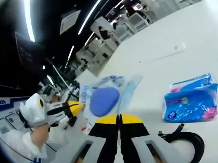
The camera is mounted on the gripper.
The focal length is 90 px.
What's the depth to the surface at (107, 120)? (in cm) 8.9
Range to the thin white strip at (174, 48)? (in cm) 26.0
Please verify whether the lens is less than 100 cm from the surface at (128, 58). Yep
